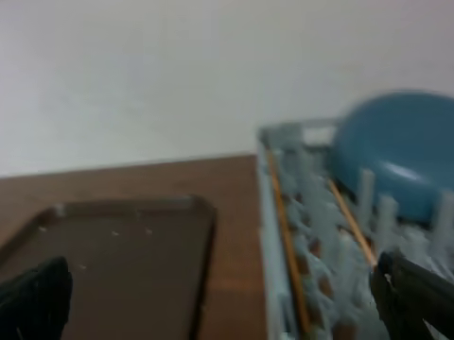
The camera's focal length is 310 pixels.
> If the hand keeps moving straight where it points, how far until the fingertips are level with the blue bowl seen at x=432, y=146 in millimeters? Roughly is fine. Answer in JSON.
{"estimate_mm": 239}
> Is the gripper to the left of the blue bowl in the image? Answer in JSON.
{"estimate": true}
